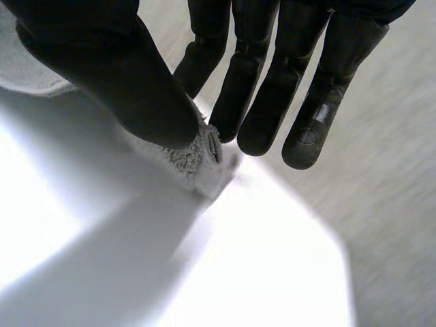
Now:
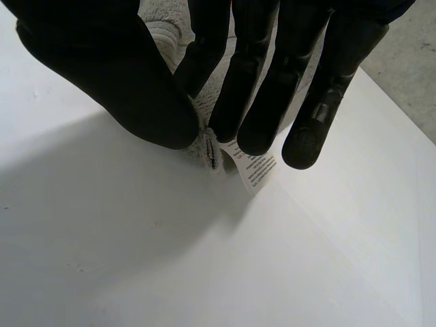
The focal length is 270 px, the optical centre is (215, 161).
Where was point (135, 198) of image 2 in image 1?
out of view
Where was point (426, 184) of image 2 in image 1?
[303, 296]
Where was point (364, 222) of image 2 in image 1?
out of view
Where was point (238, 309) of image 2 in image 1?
out of view
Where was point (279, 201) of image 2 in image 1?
out of view
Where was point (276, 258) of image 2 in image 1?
out of view
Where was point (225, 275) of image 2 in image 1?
out of view
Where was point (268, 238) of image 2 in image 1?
out of view
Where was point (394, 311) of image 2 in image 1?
out of view
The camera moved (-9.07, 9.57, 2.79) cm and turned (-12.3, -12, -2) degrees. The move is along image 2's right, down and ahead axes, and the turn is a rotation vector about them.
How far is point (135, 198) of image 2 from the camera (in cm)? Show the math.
Same point in image 1: out of view, so can't triangulate
Depth ≈ 13.1 cm
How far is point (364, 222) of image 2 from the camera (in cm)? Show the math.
Same point in image 1: out of view, so can't triangulate
Depth ≈ 23.3 cm
